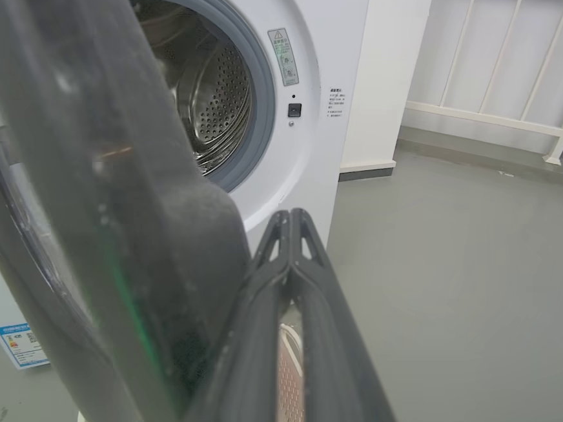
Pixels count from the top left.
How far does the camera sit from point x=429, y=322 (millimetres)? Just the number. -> 764
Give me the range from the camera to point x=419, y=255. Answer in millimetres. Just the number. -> 972
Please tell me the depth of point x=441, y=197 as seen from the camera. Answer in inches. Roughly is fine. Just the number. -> 51
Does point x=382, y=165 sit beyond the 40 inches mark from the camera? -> Yes
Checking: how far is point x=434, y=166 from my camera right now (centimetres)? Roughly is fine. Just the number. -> 156
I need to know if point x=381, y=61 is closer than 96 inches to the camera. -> Yes
